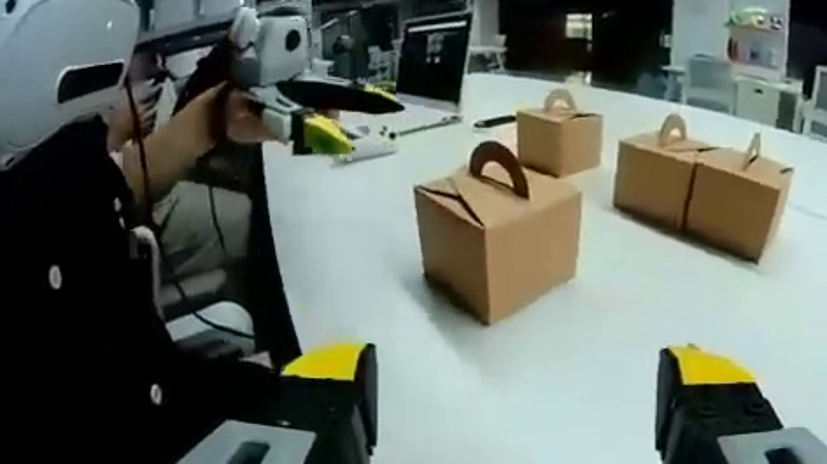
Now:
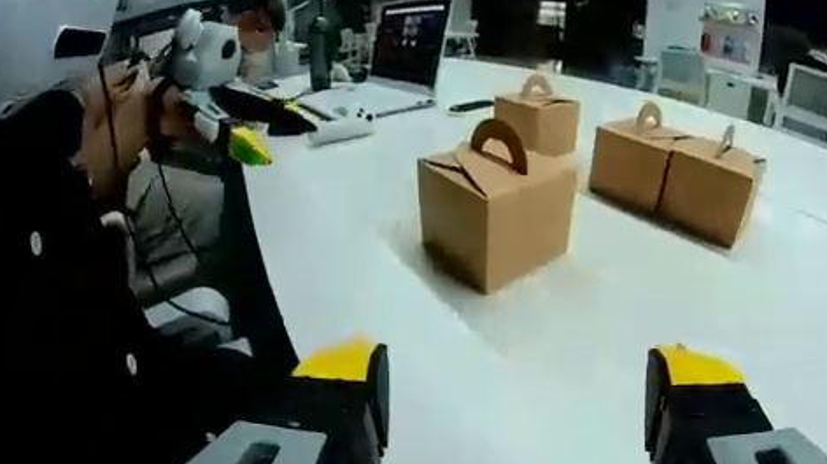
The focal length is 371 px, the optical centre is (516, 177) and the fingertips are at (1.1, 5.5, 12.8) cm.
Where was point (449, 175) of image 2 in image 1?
[445, 203]
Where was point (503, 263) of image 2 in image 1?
[506, 292]
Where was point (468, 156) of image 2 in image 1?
[466, 181]
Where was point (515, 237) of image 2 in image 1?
[518, 265]
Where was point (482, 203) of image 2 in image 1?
[479, 233]
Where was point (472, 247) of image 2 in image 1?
[472, 278]
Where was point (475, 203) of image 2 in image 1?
[472, 233]
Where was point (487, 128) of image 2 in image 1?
[486, 151]
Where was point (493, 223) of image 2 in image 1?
[491, 252]
